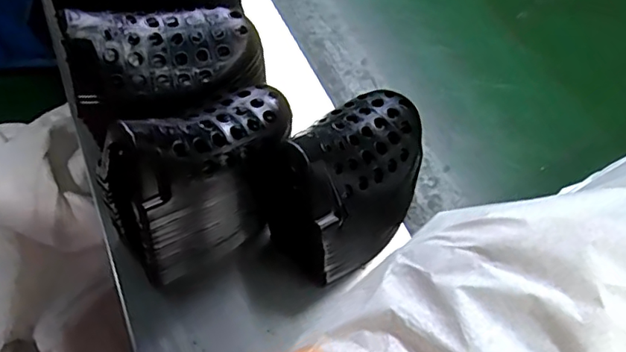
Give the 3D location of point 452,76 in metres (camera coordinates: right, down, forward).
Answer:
(0.151, -0.107, 0.572)

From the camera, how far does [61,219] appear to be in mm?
589

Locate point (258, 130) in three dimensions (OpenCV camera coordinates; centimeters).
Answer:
(-3.8, -3.2, 36.9)

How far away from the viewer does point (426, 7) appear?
0.634 m

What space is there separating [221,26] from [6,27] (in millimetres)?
1117

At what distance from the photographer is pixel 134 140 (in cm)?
31.8

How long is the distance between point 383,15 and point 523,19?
0.169 m

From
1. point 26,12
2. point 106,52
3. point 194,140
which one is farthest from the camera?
point 26,12

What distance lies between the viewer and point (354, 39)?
0.601 metres

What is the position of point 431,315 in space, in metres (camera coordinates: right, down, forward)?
(0.037, 0.043, 0.164)

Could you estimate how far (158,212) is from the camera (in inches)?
13.41

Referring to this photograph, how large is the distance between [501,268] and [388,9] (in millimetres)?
516

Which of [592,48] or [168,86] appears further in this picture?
[592,48]

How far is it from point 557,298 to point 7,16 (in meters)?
1.423

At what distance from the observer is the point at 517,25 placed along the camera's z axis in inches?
24.54

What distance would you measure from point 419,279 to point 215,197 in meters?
0.216

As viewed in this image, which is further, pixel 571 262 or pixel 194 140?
pixel 194 140

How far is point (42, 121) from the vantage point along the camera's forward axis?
61.7 cm

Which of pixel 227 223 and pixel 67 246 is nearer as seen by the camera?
pixel 227 223

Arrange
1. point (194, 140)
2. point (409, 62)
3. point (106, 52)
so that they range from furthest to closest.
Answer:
point (409, 62), point (106, 52), point (194, 140)

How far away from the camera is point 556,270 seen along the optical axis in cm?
16.0

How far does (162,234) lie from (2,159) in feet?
1.164

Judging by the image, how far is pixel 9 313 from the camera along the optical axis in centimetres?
61.8
